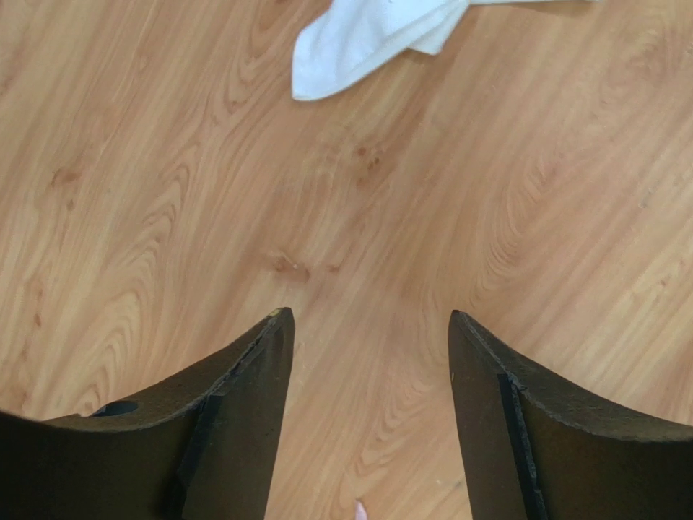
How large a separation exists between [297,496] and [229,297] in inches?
6.03

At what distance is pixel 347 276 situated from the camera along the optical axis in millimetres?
313

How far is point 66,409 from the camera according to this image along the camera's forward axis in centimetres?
37.7

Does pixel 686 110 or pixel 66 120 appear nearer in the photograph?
pixel 686 110

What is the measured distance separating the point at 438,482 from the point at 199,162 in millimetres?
273

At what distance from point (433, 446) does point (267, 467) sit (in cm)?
22.6

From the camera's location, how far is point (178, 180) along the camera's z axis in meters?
0.332

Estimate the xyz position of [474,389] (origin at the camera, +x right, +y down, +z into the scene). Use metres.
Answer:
(0.030, 0.030, 0.107)

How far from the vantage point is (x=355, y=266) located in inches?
12.23

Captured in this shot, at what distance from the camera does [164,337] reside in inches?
13.77

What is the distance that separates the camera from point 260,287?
32.8cm

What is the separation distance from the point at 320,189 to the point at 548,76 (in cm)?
15.5

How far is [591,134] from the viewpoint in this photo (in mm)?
268

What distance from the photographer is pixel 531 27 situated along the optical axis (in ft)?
0.883

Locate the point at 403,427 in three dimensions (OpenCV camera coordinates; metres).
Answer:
(0.040, 0.114, 0.316)

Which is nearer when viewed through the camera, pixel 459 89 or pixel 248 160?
pixel 459 89

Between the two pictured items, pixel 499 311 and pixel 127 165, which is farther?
pixel 127 165

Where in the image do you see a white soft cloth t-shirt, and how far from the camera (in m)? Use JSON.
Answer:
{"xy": [371, 39], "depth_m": 0.263}
